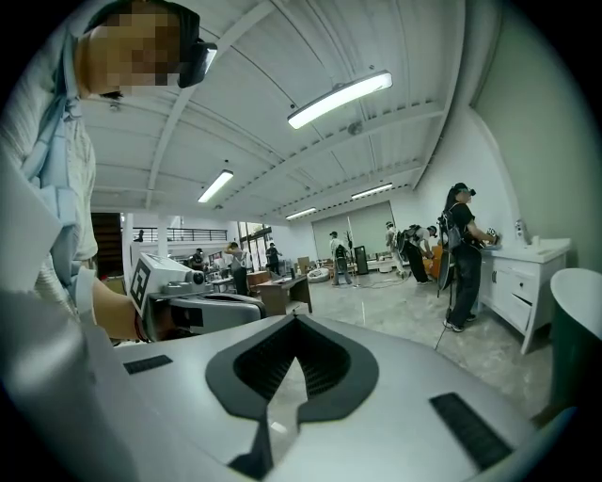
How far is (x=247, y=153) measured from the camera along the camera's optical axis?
2146 mm

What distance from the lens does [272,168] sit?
8.908ft

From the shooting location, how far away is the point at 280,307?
2065 mm

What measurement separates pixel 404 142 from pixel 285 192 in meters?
3.26

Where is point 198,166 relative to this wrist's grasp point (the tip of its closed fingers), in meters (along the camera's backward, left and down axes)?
(-1.958, 1.810, -1.493)

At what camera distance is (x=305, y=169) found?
117.76 inches

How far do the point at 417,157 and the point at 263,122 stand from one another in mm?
3766

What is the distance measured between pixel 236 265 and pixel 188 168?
2.49 m

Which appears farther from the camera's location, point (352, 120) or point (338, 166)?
point (338, 166)

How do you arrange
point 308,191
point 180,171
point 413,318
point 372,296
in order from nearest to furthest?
1. point 413,318
2. point 180,171
3. point 372,296
4. point 308,191

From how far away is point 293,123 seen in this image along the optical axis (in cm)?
136.7

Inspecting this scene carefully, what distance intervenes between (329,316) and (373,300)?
3.362ft

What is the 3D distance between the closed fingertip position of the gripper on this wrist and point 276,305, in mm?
2221

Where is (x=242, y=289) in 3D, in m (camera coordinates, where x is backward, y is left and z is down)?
(-3.594, 1.499, 1.214)

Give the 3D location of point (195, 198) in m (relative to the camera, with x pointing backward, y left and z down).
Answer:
(-3.076, 2.638, -1.206)

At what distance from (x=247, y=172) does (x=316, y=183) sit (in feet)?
6.20

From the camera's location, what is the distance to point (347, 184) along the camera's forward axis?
385.3 cm

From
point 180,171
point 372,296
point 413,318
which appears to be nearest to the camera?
point 413,318

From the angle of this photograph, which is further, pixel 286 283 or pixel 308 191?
pixel 308 191

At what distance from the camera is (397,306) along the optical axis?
80.33 inches

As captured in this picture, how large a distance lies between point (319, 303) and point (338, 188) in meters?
3.29

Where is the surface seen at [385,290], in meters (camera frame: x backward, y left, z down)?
(-2.962, -2.094, 1.089)

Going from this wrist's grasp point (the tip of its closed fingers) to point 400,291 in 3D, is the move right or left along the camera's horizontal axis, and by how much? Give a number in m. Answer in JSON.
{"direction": "right", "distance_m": 2.299}

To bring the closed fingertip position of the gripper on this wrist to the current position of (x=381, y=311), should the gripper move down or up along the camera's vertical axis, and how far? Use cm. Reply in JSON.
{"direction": "down", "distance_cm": 107.7}

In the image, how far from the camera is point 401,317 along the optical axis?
1667mm

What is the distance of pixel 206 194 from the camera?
2485 mm
